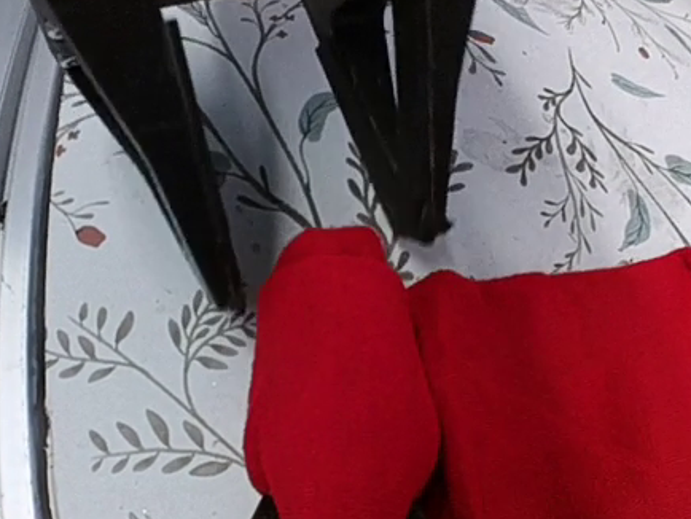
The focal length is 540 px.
Between the spot at (538,343) and the spot at (570,226), the lens is nearest to the spot at (538,343).
The spot at (513,280) is more remote from the camera than the spot at (456,0) by 0.036 m.
The estimated distance from the spot at (513,280) to the spot at (456,0) is 0.070 m.
The spot at (648,271) has a depth from the camera of 0.136 m.
Measured in 3D, the distance from the spot at (8,222) to the spot at (648,271) is 0.178 m.
The z-distance from the camera to the spot at (210,346) is 0.119 m.
